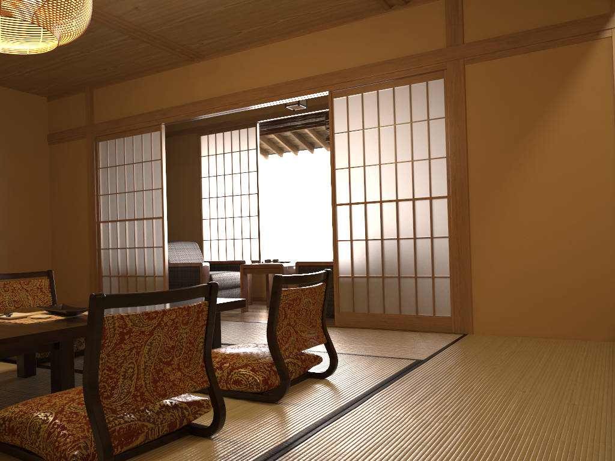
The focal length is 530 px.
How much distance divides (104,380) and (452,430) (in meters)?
1.18

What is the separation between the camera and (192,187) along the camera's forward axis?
24.2ft

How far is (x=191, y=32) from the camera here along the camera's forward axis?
4490mm

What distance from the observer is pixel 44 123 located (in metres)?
6.20

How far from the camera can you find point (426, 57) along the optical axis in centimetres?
396

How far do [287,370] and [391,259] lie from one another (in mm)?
4903

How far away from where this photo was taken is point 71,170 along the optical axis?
6039 millimetres

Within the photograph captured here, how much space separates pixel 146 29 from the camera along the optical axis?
441 centimetres

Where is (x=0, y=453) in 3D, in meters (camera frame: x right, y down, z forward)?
(-1.02, 0.71, 1.77)

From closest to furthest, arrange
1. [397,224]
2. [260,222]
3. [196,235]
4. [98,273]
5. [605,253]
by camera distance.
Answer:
[605,253]
[397,224]
[98,273]
[260,222]
[196,235]

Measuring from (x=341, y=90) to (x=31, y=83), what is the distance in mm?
3529

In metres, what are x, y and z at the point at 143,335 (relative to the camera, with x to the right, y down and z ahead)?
(-0.50, 0.29, 1.61)

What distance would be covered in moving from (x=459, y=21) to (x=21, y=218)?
4.95 m

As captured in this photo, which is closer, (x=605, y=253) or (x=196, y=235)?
(x=605, y=253)

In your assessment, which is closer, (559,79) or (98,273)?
(559,79)

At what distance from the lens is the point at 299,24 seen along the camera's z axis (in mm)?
4395

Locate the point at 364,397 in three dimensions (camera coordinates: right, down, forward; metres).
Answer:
(0.25, 0.68, 2.31)

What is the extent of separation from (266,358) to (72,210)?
175 inches

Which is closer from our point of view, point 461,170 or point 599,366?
point 599,366

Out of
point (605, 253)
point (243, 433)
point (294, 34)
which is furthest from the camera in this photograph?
point (294, 34)

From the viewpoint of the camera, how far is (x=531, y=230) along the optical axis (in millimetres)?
3619

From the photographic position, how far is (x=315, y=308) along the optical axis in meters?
2.53

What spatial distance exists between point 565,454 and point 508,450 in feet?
0.53
